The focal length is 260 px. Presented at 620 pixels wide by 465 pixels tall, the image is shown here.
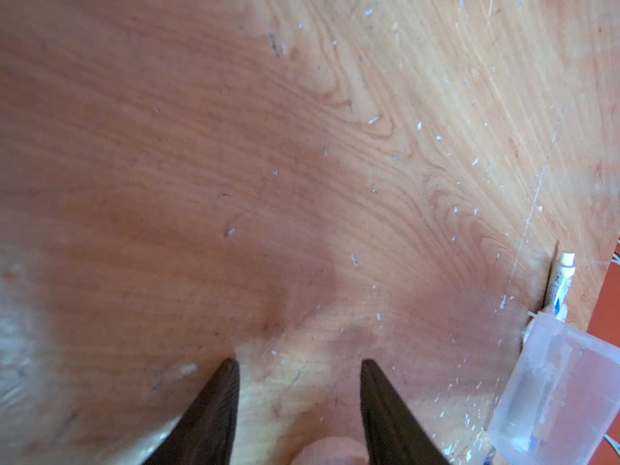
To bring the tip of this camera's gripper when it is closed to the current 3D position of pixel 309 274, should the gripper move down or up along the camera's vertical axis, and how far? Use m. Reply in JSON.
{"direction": "up", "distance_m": 0.032}

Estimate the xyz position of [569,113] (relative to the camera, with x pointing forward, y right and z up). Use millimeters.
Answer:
(254, 242, 105)

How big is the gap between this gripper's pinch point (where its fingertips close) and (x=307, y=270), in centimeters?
3.5

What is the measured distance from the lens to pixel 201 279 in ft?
0.27

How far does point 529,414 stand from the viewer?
0.29 metres

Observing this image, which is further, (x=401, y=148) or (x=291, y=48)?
(x=401, y=148)

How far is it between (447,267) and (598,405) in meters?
0.22

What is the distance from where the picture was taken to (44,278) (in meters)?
0.06

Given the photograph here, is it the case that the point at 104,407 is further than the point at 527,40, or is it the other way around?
the point at 527,40

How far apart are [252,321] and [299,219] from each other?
0.129 ft

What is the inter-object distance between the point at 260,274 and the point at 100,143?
5.9cm

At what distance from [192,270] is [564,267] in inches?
15.68

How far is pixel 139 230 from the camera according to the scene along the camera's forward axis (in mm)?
68

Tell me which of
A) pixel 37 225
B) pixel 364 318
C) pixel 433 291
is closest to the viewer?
pixel 37 225

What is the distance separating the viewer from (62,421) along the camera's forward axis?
67 millimetres

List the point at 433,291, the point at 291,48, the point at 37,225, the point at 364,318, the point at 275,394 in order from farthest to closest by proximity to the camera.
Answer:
1. the point at 433,291
2. the point at 364,318
3. the point at 275,394
4. the point at 291,48
5. the point at 37,225

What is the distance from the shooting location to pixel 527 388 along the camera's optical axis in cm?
29.3

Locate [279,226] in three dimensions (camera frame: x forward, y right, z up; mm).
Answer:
(94, -11, 2)

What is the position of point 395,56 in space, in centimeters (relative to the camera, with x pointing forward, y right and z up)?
(11.1, 3.6, 7.0)

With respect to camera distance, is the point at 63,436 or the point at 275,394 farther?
the point at 275,394

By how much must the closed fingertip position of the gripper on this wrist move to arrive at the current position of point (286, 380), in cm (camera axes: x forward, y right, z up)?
(1.6, -0.5, -1.1)

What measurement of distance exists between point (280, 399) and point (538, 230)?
0.961ft

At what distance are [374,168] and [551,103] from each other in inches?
8.40

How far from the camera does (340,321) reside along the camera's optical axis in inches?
4.91

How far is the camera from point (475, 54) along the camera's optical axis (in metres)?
0.15

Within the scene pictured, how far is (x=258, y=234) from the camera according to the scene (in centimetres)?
9.0

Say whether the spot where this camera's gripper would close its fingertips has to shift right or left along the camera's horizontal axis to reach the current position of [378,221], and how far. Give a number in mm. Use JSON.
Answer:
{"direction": "right", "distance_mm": 37}
